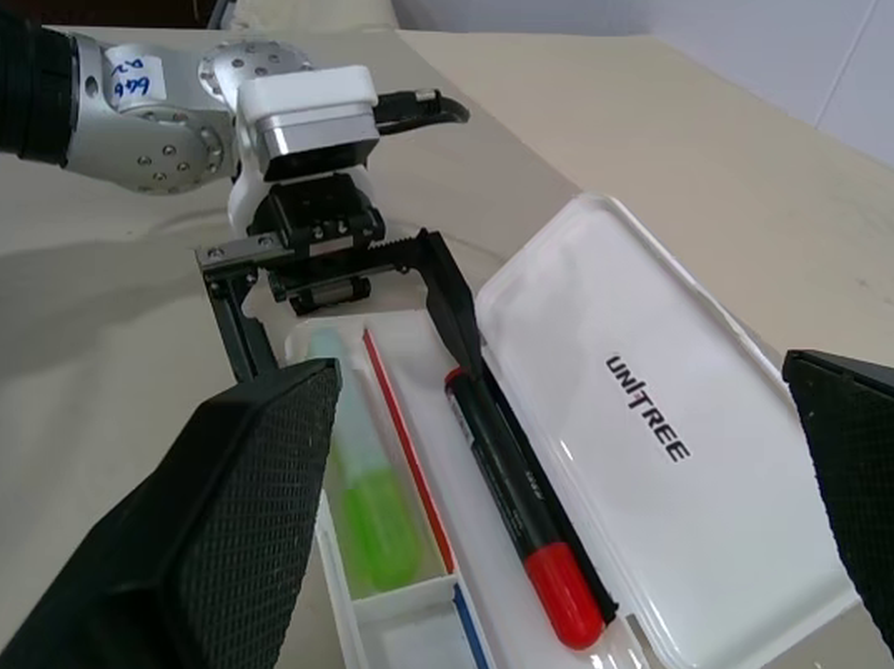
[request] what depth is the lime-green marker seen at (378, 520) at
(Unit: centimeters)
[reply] It's 23.5 centimeters away.
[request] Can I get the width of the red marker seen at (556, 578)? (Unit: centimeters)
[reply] That'd be about 1.7 centimeters.
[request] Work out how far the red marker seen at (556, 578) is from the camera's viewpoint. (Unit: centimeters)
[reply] That's 23.3 centimeters.
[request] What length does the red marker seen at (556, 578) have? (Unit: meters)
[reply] 0.125 meters or so.
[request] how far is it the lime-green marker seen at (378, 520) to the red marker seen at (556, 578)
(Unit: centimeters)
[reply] Straight line: 6.7 centimeters.
